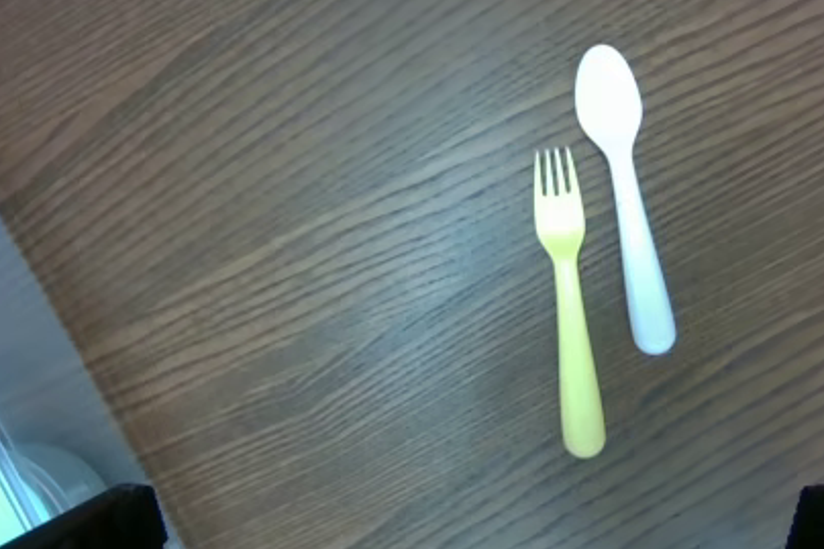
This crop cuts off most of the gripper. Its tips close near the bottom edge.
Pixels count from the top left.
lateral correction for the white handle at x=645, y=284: 3.6 inches to the right
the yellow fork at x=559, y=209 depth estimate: 13.6 inches
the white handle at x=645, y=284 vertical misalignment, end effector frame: 2.9 inches down
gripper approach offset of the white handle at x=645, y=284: 9.4 inches
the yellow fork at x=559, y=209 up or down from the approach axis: down
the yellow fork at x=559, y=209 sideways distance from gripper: 1.9 inches to the right
